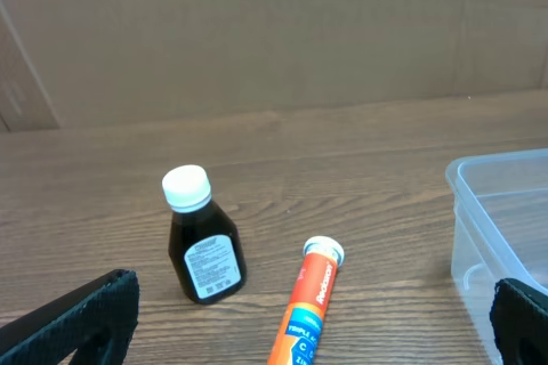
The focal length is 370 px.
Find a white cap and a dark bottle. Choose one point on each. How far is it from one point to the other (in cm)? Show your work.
White cap: at (187, 187), depth ≈ 25.2 cm
Dark bottle: at (204, 245), depth ≈ 26.7 cm
Offset in the image plane ≈ 4.4 cm
Depth offset = 26.7 - 25.2 = 1.5 cm
Total distance = √(offset in the image plane² + depth offset²) = √(4.4² + 1.5²) = 4.6 cm
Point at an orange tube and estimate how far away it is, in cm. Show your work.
Pixel: (301, 326)
Edges: (290, 298), (326, 309)
Size in pixels = √((326 - 290)² + (309 - 298)²) = 38 px
Real size ≈ 2.6 cm
Distance from the camera = focal length · real size / size in pixels = 370 · 2.6 / 38 = 25.3 cm
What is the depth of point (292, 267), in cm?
32.1
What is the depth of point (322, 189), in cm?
41.6
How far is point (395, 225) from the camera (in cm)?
35.6
